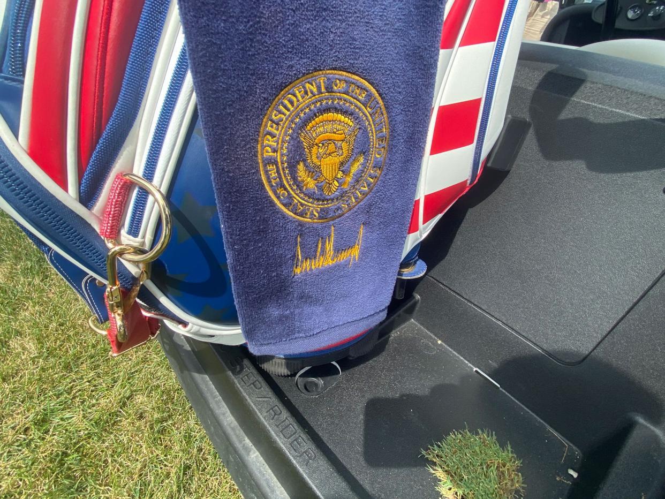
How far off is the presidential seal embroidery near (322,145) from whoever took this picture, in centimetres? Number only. 36.3
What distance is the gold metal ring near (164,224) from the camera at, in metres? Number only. 0.322
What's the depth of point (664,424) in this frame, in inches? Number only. 19.7
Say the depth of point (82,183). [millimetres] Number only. 319
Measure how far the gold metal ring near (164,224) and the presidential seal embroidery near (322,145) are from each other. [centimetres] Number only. 12.2
